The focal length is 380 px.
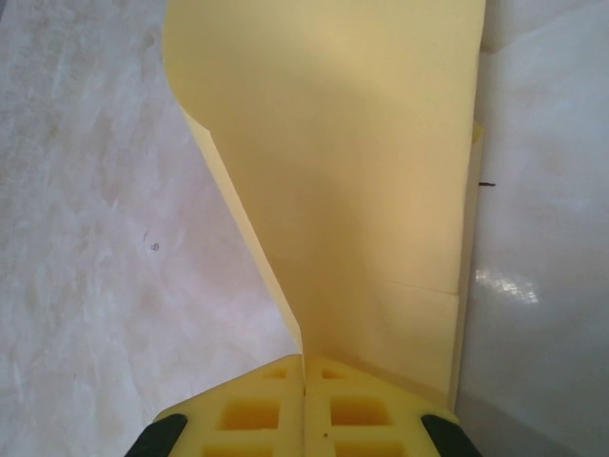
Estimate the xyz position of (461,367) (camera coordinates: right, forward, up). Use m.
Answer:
(0.033, 0.078, -0.028)

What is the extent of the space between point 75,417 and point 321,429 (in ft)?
0.522

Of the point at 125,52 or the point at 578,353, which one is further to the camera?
the point at 125,52

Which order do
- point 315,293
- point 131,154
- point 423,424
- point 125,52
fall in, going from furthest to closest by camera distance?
point 125,52 → point 131,154 → point 315,293 → point 423,424

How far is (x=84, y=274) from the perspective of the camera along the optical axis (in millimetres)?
185

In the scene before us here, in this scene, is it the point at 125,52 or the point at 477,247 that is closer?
the point at 477,247

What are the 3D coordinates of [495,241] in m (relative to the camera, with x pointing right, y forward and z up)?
(0.040, 0.078, -0.002)

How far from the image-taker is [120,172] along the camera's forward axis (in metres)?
0.180

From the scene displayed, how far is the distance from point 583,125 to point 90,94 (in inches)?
9.39

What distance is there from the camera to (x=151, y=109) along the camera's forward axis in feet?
0.566

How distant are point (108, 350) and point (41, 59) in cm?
25.2

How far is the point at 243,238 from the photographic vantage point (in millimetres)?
123

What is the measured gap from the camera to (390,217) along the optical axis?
88mm

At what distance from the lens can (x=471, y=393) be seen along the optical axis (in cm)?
7.6

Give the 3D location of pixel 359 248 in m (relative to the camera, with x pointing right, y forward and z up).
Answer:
(0.013, 0.091, -0.004)

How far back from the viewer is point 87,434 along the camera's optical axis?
0.159 metres

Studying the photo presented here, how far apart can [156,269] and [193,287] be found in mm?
25

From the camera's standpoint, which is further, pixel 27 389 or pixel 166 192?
pixel 27 389

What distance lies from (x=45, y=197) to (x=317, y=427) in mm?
244

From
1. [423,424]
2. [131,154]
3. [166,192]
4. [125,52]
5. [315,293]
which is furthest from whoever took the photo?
[125,52]

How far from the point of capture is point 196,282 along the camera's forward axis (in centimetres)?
13.3

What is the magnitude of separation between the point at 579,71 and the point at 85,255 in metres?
0.205

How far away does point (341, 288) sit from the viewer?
0.302ft
